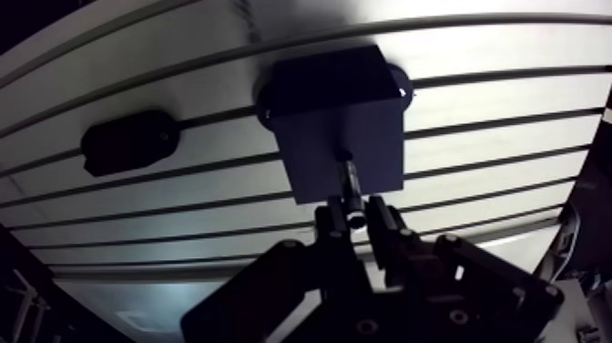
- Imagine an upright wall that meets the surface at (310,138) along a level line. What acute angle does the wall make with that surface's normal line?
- about 1°
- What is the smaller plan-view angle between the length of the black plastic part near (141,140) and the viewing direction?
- about 81°
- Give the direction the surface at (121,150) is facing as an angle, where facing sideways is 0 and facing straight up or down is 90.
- about 72°
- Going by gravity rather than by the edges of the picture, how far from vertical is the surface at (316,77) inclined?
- about 1°
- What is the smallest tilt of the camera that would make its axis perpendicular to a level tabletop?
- about 44°
